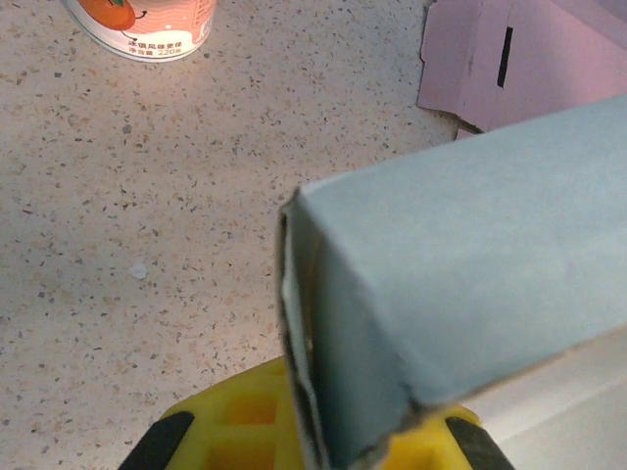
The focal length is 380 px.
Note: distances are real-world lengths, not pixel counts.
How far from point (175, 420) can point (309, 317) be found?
1.11 inches

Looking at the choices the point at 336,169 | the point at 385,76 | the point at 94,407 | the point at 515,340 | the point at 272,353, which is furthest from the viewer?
the point at 385,76

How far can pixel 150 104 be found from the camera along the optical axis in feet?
0.644

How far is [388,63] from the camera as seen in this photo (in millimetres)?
265

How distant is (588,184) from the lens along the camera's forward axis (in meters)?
0.058

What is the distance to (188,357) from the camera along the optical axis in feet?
0.604

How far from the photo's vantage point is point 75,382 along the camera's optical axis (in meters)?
0.164

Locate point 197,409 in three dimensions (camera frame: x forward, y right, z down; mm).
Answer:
(64, -20, 30)

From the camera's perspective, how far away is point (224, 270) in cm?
19.8

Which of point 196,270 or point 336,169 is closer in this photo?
point 196,270

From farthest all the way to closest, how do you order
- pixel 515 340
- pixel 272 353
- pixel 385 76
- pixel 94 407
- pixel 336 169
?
pixel 385 76 > pixel 336 169 > pixel 272 353 > pixel 94 407 > pixel 515 340

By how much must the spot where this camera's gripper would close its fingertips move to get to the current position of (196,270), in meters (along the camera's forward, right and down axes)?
(0.099, -0.060, -0.016)

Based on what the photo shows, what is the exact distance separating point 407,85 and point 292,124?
0.097 metres

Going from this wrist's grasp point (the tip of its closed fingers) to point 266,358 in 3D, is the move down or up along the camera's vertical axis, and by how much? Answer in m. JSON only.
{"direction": "down", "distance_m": 0.031}

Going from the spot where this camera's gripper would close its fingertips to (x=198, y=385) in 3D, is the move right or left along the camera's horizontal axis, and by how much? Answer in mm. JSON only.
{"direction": "left", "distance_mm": 57}

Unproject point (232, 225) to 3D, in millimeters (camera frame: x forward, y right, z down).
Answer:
(203, -43, -5)

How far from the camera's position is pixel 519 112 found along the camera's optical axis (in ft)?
0.952

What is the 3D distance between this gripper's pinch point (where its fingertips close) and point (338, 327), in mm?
47

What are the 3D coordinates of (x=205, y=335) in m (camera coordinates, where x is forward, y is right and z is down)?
(0.189, -0.054, 0.050)

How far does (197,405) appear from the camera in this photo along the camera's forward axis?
6.6 centimetres

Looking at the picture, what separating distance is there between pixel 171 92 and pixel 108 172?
55 mm

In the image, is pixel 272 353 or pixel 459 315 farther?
pixel 272 353

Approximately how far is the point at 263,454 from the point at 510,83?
1.038 feet

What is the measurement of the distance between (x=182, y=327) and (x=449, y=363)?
0.544 ft

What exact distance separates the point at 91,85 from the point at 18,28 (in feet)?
0.126

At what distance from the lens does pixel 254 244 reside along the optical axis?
20.6cm

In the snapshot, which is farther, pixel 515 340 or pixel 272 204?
pixel 272 204
